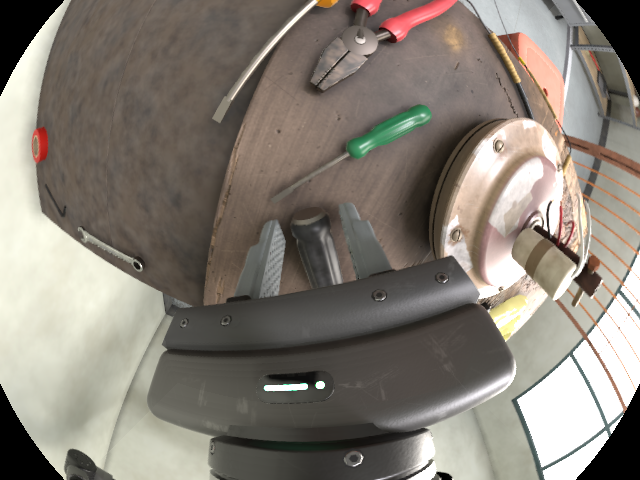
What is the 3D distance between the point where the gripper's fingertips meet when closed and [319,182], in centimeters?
3.2

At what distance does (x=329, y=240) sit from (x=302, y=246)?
0.066 feet

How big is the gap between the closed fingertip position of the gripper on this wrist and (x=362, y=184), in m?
0.050

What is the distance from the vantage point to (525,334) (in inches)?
48.10

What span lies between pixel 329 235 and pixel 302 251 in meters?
0.024

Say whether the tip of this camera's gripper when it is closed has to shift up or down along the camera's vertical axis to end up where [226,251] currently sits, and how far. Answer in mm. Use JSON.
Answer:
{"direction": "down", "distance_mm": 23}

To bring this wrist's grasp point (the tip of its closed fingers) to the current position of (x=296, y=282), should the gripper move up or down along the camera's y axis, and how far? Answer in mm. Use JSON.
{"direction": "down", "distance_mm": 53}

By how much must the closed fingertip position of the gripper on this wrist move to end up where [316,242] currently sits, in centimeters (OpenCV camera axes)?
(0.4, 1.4, -0.3)

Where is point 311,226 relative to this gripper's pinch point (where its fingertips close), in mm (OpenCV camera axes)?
(1, 3, -11)

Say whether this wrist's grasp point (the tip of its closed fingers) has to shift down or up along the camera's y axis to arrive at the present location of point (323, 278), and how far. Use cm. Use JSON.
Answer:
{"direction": "down", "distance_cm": 4.2}

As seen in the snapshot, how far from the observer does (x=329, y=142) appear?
140 mm

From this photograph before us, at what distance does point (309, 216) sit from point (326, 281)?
0.055m

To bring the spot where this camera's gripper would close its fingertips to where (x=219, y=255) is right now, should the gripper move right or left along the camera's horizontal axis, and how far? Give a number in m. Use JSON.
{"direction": "left", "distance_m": 0.088}

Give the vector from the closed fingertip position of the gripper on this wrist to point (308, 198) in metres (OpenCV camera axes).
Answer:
(-0.002, -0.020, 0.009)

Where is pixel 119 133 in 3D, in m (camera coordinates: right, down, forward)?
(-0.226, -0.120, 0.138)

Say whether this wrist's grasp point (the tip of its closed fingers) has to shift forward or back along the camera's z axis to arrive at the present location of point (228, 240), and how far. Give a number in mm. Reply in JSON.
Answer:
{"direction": "forward", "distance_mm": 24}

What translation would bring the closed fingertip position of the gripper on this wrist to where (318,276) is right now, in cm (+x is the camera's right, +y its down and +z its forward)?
(0.6, 4.0, 1.1)

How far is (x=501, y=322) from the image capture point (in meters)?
0.273

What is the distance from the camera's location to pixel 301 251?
0.158m

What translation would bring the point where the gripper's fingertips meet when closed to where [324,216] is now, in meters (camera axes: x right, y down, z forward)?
(0.010, -0.005, -0.004)
